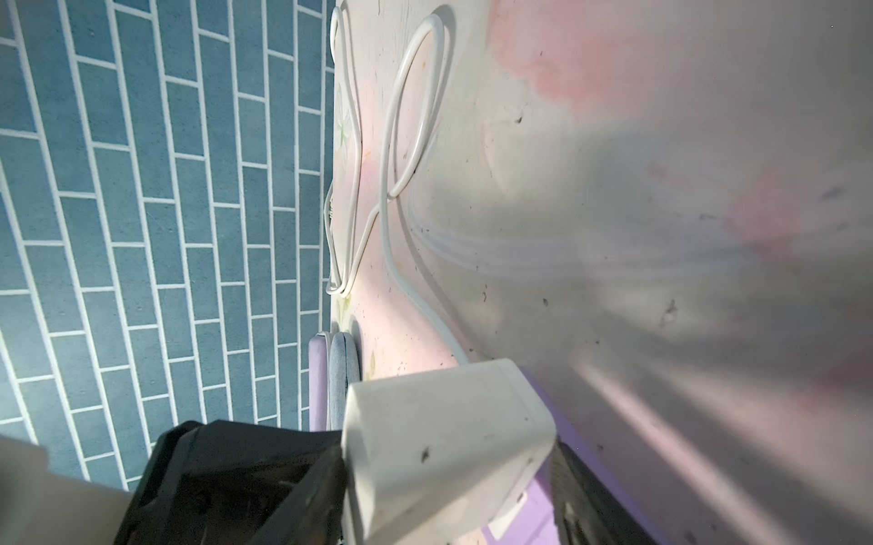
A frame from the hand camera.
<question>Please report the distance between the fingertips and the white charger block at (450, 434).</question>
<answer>I'd put it at 0.025 m.</answer>
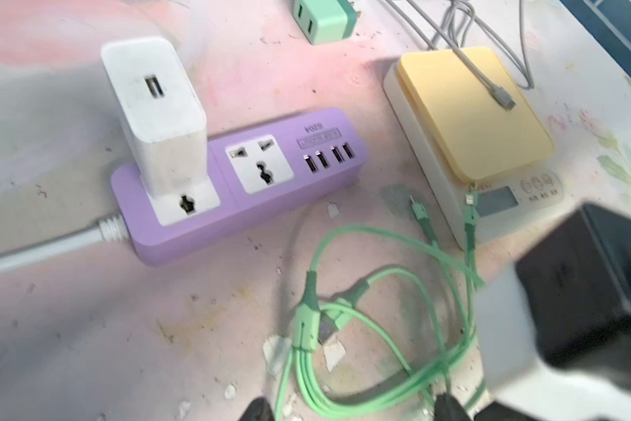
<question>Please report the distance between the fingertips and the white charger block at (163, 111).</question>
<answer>I'd put it at 0.141 m.</answer>
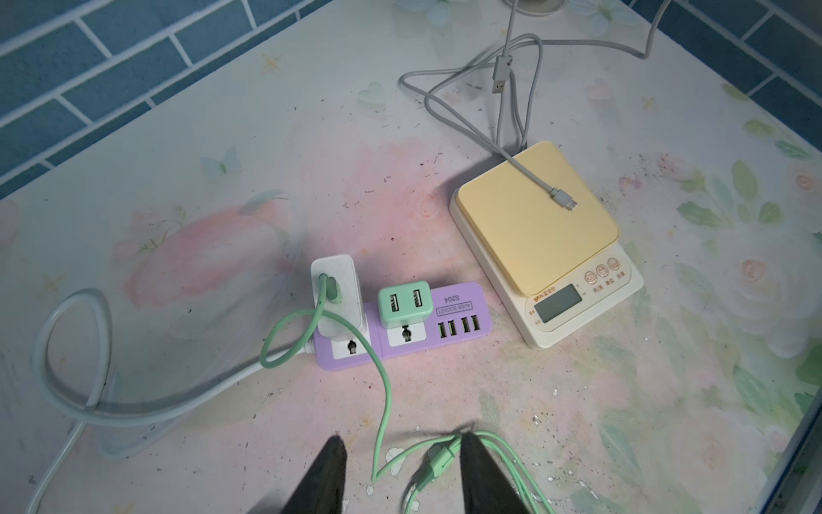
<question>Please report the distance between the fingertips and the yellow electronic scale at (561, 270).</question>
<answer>I'd put it at 0.240 m.</answer>
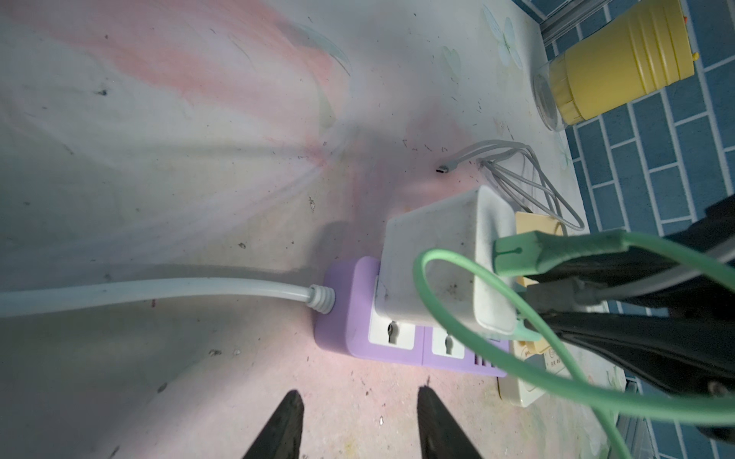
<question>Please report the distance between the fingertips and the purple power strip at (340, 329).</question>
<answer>I'd put it at 0.035 m.</answer>
